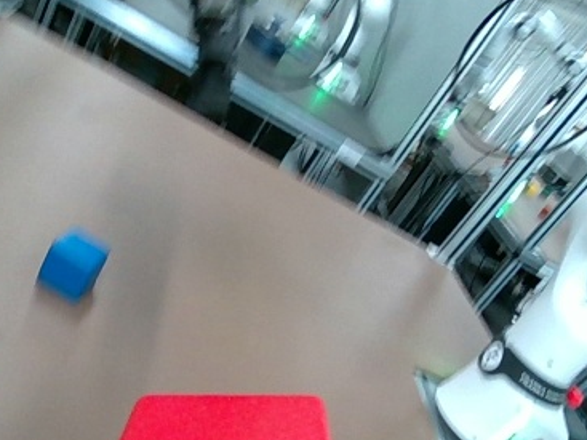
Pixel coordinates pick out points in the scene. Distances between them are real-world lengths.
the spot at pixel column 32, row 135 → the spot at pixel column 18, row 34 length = 16 inches
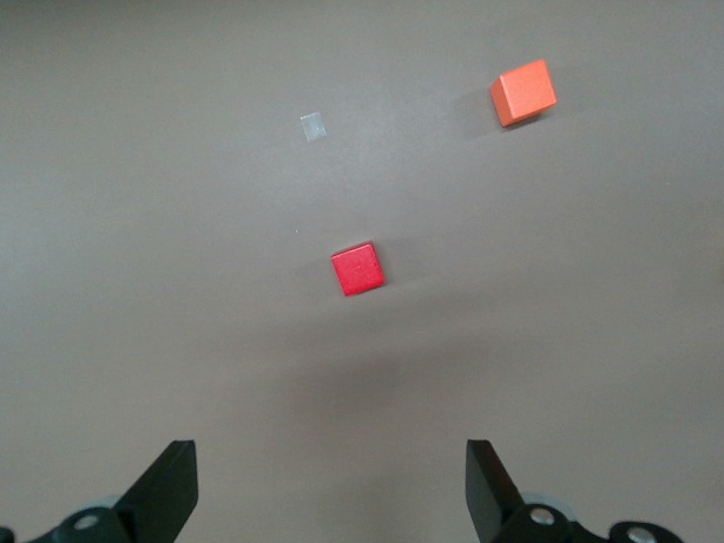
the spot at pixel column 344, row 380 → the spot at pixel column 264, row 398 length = 4 inches
